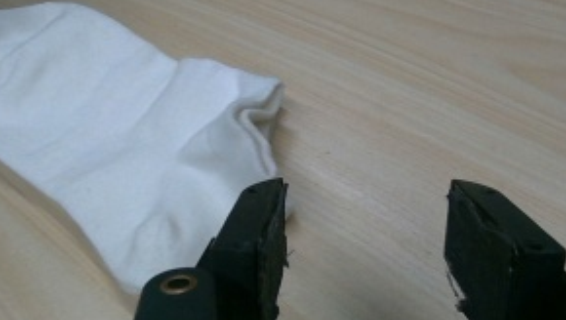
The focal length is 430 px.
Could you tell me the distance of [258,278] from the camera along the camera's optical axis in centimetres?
7.0

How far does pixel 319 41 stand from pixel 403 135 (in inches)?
2.68

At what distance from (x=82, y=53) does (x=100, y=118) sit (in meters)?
0.038

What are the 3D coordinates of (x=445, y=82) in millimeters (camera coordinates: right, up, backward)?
(70, 33, -176)

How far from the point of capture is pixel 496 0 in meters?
0.200

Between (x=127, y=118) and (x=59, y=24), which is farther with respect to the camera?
(x=59, y=24)

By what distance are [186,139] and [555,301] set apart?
0.442ft

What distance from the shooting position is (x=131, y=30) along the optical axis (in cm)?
23.5

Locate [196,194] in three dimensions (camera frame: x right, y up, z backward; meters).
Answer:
(-0.029, -0.012, -0.146)

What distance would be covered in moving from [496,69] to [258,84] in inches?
4.00

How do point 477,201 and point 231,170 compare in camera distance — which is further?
point 231,170

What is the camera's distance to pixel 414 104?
0.173m

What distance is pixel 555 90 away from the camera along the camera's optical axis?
0.163m

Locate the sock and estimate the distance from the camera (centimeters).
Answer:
(100, 137), 18.8 centimeters

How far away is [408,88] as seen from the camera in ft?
0.584

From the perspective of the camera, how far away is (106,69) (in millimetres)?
206

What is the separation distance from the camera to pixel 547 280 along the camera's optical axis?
62mm

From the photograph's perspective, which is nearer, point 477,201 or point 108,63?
point 477,201
